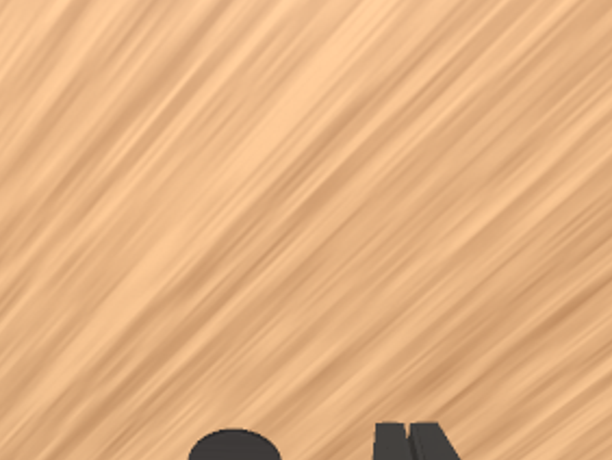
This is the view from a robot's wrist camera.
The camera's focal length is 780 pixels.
Question: Can you tell how far the spot at (x=424, y=222) is from the camera? [cm] Just the number.
Answer: 16.8

Question: I want to know how far the spot at (x=398, y=111) is from the camera. [cm] Just the number.
Answer: 15.7

Question: Is the spot at (x=593, y=415) further back in the scene than the spot at (x=90, y=207)? (Y/N)
Answer: Y

